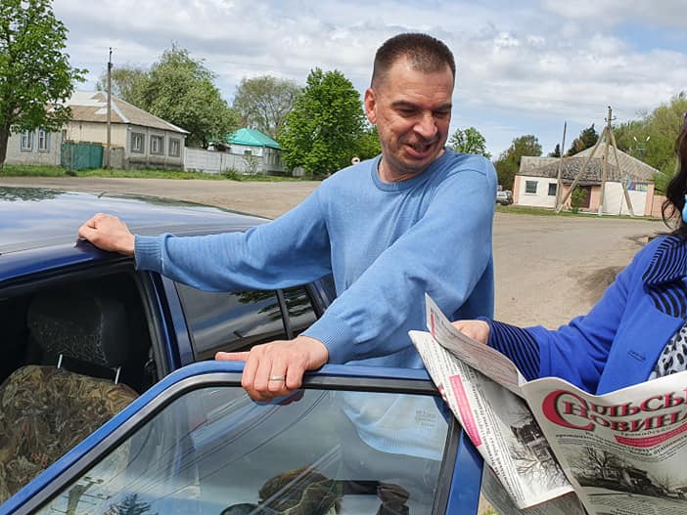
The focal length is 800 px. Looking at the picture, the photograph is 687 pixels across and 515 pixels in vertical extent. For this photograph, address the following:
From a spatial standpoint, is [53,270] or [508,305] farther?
[508,305]

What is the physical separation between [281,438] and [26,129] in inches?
1355

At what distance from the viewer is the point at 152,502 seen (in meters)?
1.61

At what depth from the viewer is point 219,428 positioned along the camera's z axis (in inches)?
63.2

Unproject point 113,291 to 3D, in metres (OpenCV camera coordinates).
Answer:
(-0.72, 0.11, 2.55)

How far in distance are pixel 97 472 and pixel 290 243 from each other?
1.05 m

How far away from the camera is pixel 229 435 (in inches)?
63.2

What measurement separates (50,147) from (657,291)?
49.8 metres

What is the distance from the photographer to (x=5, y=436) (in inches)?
97.4

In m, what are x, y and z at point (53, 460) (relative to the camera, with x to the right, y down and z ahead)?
(-0.86, 0.60, 2.41)

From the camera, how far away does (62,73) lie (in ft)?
108

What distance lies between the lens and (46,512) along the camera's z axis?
156 cm

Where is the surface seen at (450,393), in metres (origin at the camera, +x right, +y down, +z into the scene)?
(0.20, 0.25, 1.49)

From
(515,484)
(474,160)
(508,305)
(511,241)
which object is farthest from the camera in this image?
(511,241)

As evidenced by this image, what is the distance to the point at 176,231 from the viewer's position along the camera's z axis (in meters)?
2.75

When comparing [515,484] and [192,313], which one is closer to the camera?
[515,484]

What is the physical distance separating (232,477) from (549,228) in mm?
27982

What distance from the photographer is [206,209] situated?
11.3 ft

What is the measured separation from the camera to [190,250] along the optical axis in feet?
8.11

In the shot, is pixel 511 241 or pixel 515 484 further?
pixel 511 241

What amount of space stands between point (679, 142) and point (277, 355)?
1168mm

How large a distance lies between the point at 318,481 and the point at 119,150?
52.7 m

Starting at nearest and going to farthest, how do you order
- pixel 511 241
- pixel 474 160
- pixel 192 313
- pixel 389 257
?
pixel 389 257, pixel 474 160, pixel 192 313, pixel 511 241
